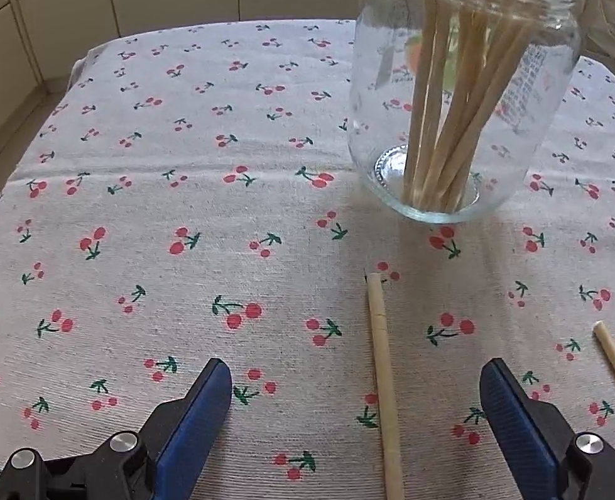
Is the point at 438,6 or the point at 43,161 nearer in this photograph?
the point at 438,6

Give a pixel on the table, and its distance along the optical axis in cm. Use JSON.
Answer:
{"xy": [105, 231], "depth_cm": 16.5}

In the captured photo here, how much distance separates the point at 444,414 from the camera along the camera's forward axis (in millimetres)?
117

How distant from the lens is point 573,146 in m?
0.205

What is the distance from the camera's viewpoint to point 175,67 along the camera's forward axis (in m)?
0.252

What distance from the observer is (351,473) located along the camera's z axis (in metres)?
0.106

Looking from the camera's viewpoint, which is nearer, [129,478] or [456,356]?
[129,478]

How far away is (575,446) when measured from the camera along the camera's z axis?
6.1cm

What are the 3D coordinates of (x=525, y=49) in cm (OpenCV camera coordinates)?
(6.7, -6.5, 9.7)

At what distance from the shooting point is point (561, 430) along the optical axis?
0.070 meters

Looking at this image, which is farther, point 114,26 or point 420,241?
point 114,26

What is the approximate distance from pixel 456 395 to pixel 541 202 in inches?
4.60

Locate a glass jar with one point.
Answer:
[467,86]

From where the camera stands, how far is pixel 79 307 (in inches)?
5.55

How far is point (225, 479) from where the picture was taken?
105mm

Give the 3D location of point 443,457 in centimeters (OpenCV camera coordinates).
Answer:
(4.3, 6.8, 10.8)

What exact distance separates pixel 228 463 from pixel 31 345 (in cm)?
9.7

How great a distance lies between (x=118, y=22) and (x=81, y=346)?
108.7 centimetres

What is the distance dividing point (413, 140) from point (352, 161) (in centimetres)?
5.0
